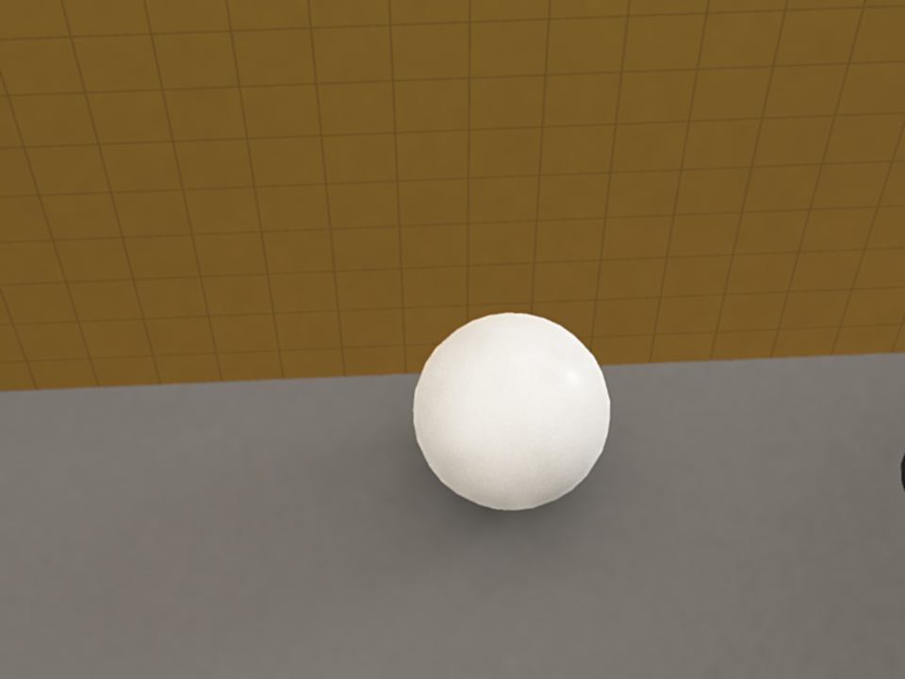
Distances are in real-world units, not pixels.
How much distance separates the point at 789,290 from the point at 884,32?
0.792ft

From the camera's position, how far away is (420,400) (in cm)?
52.0

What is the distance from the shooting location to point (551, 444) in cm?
50.4

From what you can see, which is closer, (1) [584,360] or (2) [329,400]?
(1) [584,360]

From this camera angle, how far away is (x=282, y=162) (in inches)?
40.08

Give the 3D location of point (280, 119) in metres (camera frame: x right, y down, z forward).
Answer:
(-0.100, -0.128, 0.987)

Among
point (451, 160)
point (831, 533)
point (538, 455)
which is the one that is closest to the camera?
point (538, 455)

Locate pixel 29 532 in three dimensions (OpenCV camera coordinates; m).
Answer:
(-0.135, 0.062, 0.542)

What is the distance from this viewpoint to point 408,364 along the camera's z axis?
3.934 feet

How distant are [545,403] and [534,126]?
522 millimetres

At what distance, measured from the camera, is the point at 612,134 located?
1012 millimetres

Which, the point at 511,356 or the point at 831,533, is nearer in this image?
the point at 511,356

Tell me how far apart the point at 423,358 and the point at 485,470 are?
0.689m

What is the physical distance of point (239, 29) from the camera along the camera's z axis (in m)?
0.927

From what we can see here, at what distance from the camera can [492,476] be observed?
50.8cm

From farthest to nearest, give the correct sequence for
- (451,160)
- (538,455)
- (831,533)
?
(451,160), (831,533), (538,455)

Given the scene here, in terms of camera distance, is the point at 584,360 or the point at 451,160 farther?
the point at 451,160

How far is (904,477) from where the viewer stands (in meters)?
0.426

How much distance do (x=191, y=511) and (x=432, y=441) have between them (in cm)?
8.7

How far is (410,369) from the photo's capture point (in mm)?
1204

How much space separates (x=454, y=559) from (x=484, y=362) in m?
0.070

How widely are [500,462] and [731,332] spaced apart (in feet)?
2.321

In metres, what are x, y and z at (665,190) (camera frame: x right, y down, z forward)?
(0.133, -0.093, 1.057)
